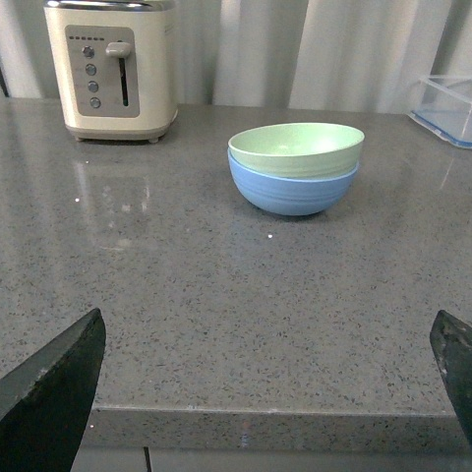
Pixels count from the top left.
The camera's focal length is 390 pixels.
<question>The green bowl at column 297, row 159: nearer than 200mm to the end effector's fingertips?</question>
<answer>No.</answer>
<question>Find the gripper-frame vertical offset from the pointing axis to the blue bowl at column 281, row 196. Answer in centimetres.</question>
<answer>down 7.7</answer>
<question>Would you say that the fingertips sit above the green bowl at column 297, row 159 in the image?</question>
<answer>No.</answer>
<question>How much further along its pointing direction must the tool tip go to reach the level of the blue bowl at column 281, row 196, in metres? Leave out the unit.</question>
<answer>0.261</answer>
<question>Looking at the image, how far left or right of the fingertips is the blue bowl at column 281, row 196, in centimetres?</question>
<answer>right 4.2</answer>
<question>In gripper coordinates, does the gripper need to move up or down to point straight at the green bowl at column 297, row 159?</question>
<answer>down</answer>
